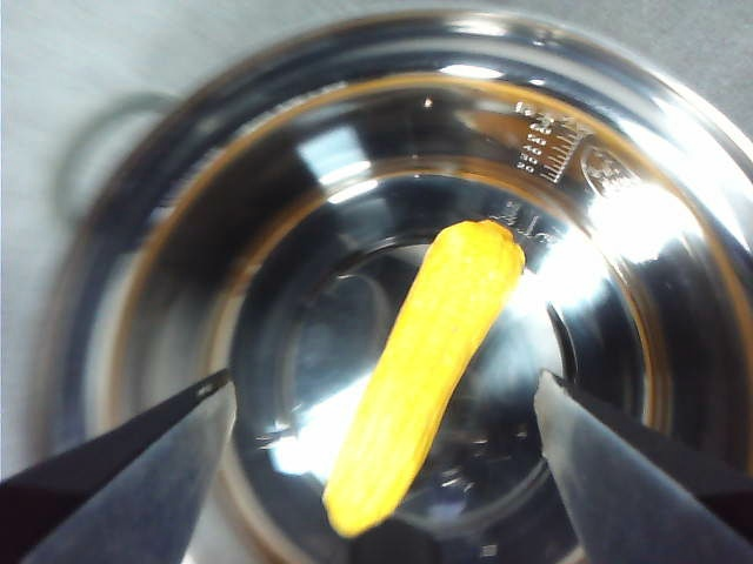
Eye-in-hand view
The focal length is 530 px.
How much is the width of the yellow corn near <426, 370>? 3 cm
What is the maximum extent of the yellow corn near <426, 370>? 14 cm
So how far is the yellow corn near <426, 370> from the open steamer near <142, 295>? 11 cm
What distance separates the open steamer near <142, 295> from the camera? 19 cm
